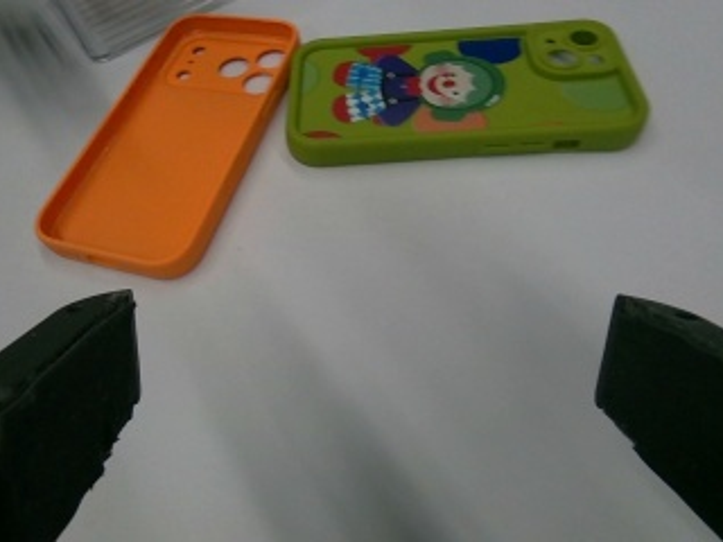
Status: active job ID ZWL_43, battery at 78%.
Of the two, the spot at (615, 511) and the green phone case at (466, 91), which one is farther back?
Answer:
the green phone case at (466, 91)
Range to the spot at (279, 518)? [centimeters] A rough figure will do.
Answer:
15 cm
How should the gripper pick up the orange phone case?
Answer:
Grip it gently across its two long side edges so the case doesn't bend or slip.
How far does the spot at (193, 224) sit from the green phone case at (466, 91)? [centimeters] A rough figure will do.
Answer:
13 cm
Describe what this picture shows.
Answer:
Two phone cases, one plain orange and one green with a cartoon clown-like figure, lie on a white surface in front of two dark gripper fingers, with part of a clear object in the top left corner.
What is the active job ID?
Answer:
ZWL_43
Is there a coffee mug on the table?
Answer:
No, there is no coffee mug in view.
